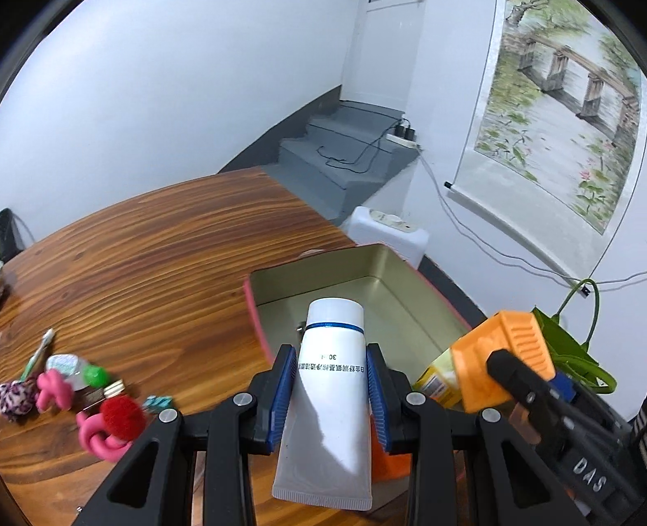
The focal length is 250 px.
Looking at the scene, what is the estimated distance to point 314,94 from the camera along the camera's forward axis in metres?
1.607

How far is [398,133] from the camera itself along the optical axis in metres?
1.227

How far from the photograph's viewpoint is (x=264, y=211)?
0.467m

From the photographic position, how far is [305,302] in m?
0.294

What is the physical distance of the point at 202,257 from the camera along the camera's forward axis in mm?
345

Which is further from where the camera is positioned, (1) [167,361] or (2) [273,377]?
(1) [167,361]

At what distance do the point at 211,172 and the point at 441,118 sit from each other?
1.499 meters

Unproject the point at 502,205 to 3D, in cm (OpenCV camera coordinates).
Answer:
(73.4, -25.5, 84.2)

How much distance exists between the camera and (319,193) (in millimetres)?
1395

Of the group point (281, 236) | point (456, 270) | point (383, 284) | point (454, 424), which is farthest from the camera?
point (456, 270)

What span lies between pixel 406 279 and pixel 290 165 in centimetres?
156.5

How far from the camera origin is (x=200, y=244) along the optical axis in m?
0.370

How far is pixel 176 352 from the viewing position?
0.727 feet

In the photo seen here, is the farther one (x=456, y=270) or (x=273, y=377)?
(x=456, y=270)

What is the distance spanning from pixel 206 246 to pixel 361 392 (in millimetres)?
347

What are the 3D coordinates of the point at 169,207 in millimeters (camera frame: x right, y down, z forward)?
(-326, -125, 461)

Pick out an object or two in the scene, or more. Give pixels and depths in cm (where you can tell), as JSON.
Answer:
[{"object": "red pompom", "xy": [122, 416]}, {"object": "leopard-print knot", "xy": [13, 401]}, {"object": "container", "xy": [408, 284], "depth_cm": 28.8}, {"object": "green-capped packet", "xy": [85, 372]}, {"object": "white tube", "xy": [326, 391], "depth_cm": 8.9}, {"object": "hanging scroll painting", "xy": [565, 107]}]
